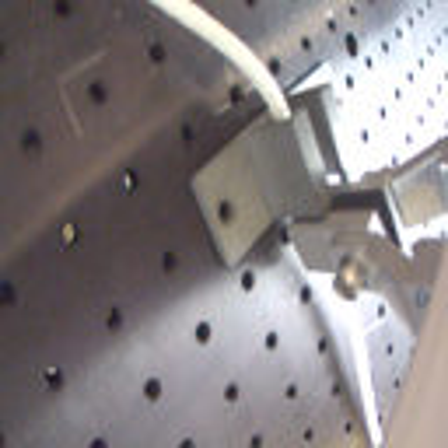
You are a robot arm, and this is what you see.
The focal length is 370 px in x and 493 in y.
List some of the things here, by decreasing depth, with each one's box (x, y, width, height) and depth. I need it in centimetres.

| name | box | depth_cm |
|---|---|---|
| silver metal block | [192, 108, 137, 158] | 13.4 |
| white cable | [147, 0, 143, 122] | 12.0 |

